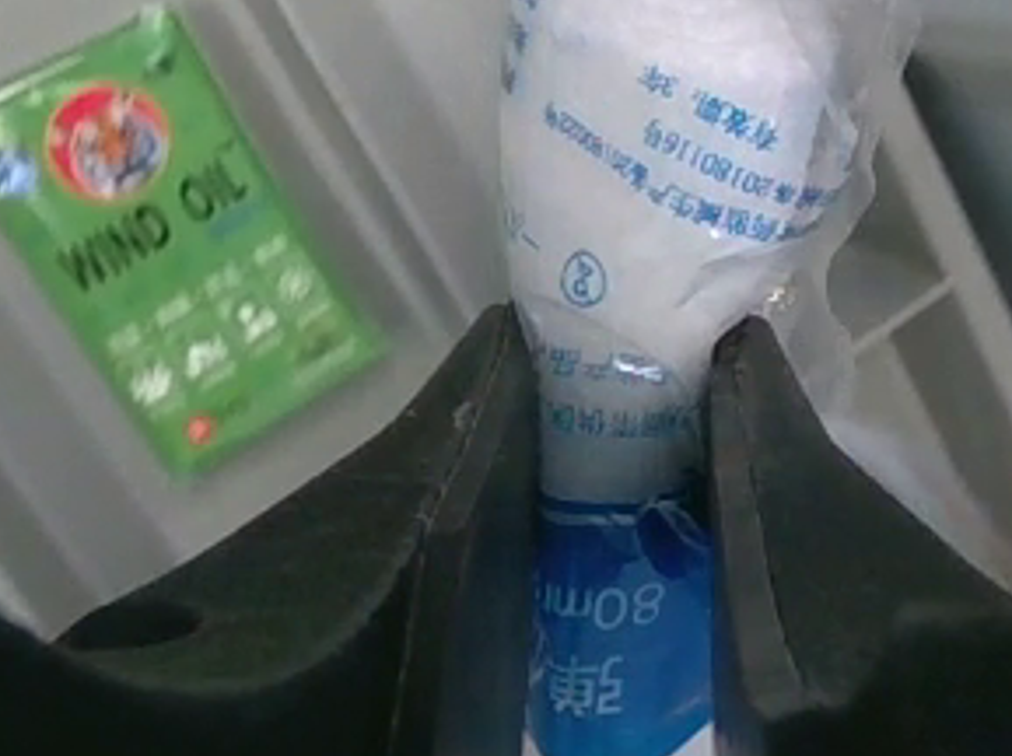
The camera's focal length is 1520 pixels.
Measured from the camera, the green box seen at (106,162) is 0.20 m away.
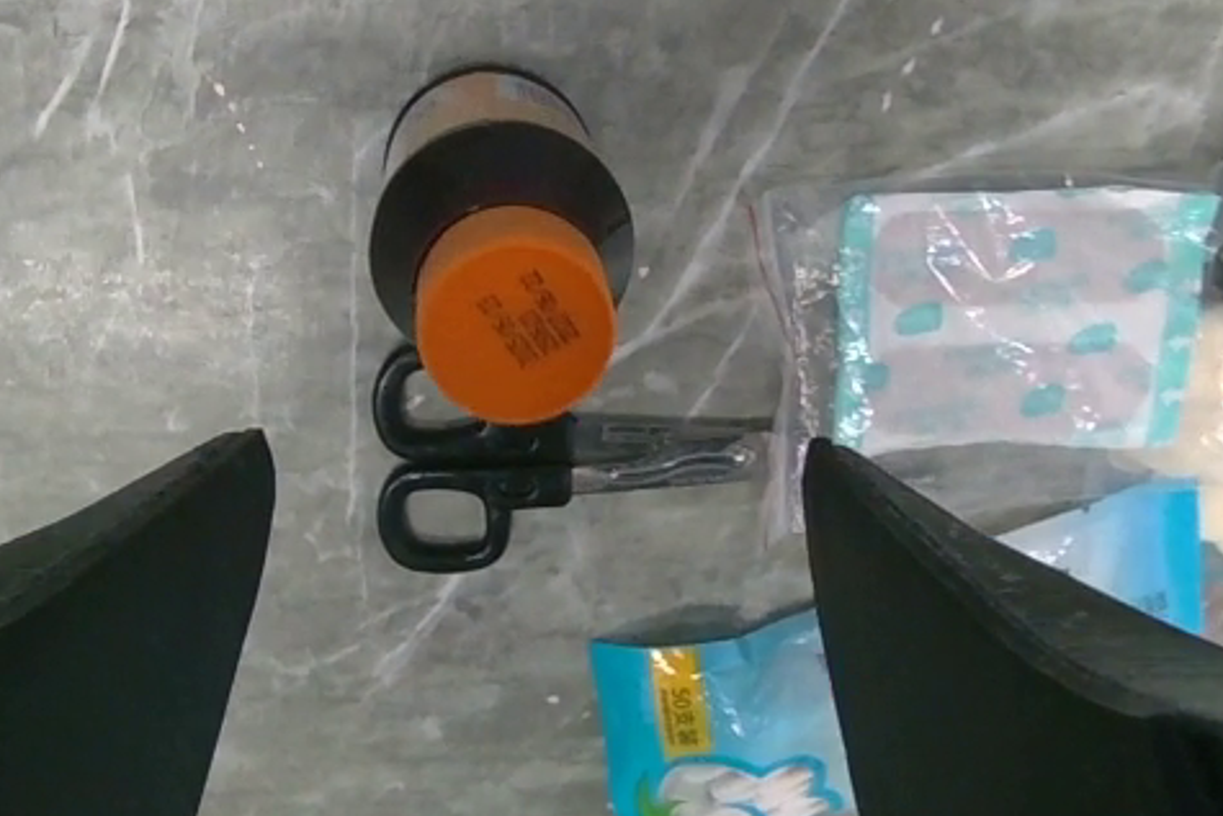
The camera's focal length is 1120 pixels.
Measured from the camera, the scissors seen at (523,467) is 0.27 m away.
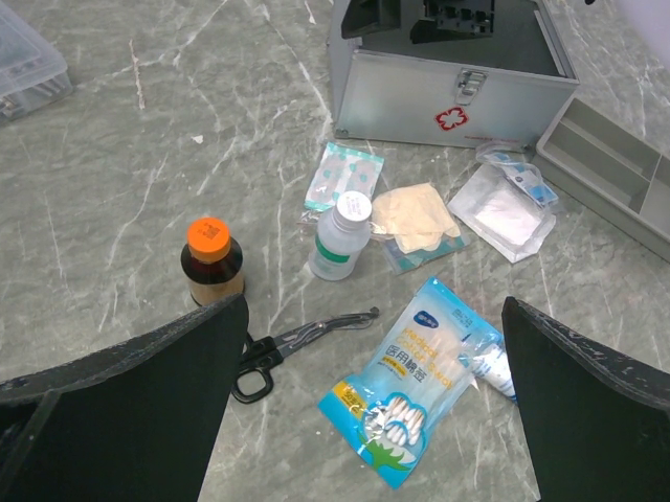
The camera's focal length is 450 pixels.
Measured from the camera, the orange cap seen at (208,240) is 0.31 m away.
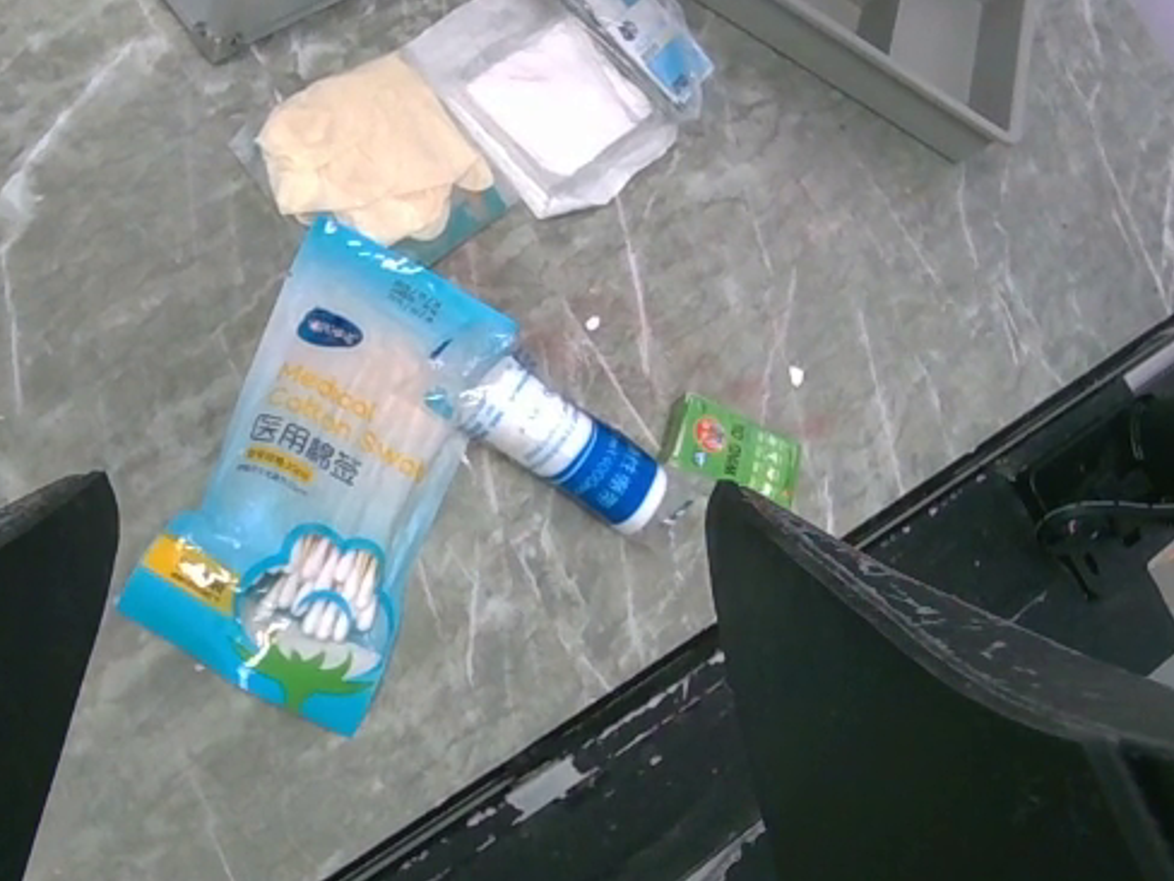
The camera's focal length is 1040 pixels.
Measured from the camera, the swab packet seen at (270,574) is 0.35 m away.
